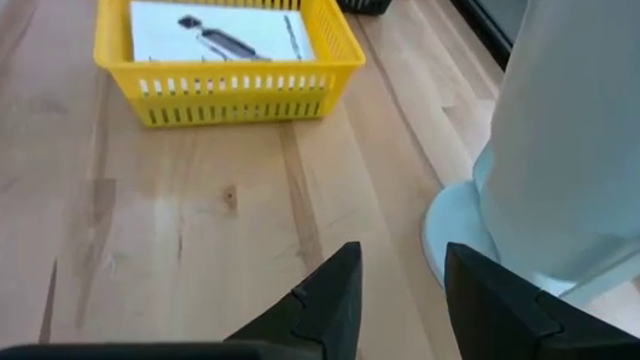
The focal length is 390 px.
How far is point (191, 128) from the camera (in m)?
0.261
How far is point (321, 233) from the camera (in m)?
0.236
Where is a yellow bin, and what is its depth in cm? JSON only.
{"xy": [180, 93], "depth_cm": 23.2}
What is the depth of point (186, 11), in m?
0.271
